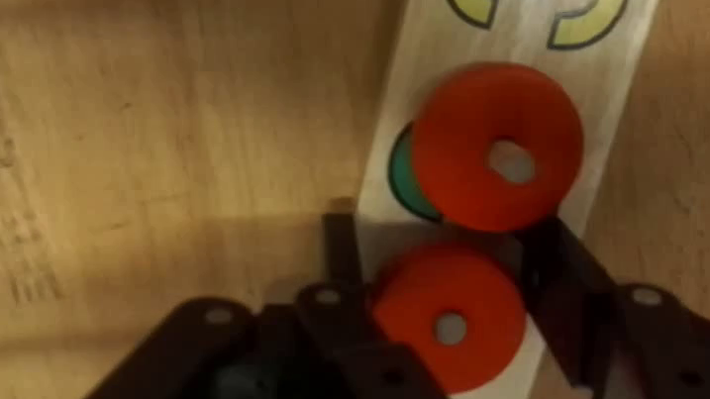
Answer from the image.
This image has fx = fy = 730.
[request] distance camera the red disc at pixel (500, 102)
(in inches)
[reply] around 6.1 in
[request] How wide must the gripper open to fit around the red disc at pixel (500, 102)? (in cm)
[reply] around 3.6 cm
